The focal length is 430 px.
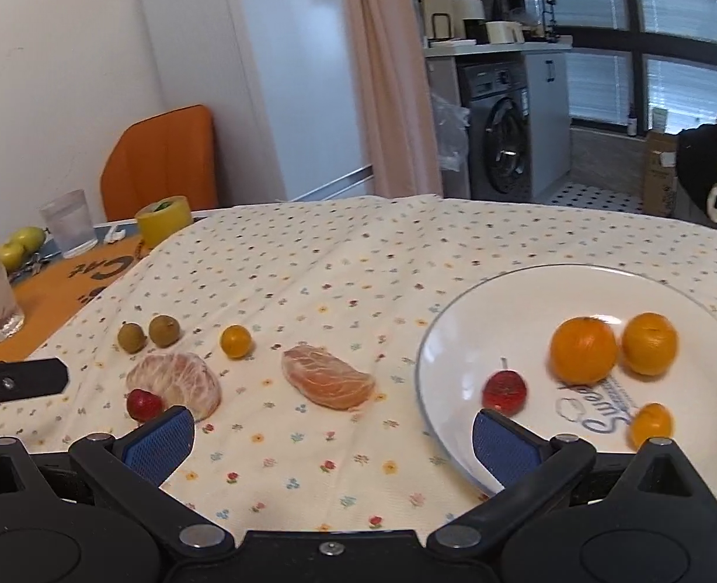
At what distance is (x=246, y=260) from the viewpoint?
1.529 ft

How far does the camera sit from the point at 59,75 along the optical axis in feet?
3.15

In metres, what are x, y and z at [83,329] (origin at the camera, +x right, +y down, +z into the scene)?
(-0.284, 0.038, 0.387)

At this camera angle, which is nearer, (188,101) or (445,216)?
(445,216)

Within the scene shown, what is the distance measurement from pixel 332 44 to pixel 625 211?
1852 millimetres

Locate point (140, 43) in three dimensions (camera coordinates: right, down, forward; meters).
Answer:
(-0.684, -0.808, 1.106)

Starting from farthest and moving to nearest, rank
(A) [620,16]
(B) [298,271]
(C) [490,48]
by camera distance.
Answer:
(A) [620,16], (C) [490,48], (B) [298,271]

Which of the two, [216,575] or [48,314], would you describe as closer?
[216,575]

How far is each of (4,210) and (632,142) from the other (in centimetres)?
291.8

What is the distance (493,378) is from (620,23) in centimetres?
272.7

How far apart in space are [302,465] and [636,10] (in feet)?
9.11

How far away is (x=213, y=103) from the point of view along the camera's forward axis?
105.7cm

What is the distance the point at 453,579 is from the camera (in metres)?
0.05

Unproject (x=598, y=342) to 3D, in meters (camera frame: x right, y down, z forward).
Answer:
(0.137, 0.028, 0.221)

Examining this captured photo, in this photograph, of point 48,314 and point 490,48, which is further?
point 490,48

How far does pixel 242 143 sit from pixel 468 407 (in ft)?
3.30

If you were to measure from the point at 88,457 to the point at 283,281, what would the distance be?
13.41 inches

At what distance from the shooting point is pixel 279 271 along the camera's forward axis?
428mm

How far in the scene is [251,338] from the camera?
31.8 cm

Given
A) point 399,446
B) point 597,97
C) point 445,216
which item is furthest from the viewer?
point 597,97

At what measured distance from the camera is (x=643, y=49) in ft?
5.93

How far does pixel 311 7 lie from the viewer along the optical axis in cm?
94.8

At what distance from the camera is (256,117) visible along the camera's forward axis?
3.217 ft
